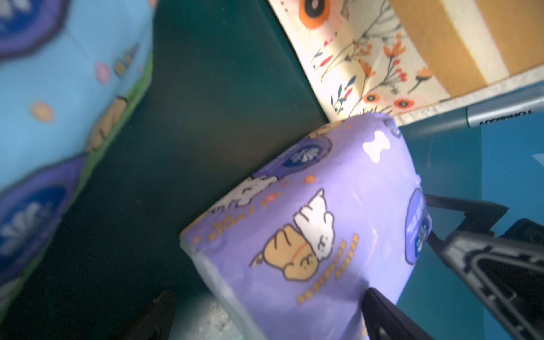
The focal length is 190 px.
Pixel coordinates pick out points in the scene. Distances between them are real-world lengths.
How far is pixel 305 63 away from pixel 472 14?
8.9 cm

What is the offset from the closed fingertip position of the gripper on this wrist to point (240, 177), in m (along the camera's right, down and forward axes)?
(-0.018, -0.050, 0.024)

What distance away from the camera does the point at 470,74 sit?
0.108 metres

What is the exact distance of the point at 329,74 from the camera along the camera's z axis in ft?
0.501

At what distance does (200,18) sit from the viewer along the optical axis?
0.109 meters

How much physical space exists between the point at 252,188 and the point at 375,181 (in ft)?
0.201

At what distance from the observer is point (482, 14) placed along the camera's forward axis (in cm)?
8.7

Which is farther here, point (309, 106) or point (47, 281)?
point (309, 106)

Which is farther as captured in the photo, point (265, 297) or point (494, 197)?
point (494, 197)

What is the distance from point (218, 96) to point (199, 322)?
0.119 m

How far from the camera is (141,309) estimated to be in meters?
0.090

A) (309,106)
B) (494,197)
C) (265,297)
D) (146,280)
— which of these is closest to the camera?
(265,297)

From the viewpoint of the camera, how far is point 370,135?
10.0cm

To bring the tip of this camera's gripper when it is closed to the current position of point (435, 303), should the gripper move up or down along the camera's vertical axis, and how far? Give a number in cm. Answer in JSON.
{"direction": "down", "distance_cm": 12.4}

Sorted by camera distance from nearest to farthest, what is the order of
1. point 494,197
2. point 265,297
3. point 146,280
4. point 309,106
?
point 265,297
point 146,280
point 309,106
point 494,197

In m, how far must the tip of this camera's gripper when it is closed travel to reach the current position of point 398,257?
0.069

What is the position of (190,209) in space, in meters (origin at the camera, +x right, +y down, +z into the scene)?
(-0.043, 0.016, 0.103)

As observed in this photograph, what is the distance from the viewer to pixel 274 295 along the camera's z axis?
0.067 m

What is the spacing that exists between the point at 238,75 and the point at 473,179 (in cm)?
55.7

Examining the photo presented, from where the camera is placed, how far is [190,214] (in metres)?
0.103

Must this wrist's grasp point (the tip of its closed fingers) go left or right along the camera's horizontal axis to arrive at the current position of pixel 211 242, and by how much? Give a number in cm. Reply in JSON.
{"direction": "left", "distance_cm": 2.2}

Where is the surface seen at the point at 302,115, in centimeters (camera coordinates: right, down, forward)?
(2.5, -4.5, 14.8)

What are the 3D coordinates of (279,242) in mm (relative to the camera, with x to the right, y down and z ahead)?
(4, 23, 70)

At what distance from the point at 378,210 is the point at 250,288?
0.229ft

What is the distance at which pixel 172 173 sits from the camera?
99 mm

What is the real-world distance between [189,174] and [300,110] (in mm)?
94
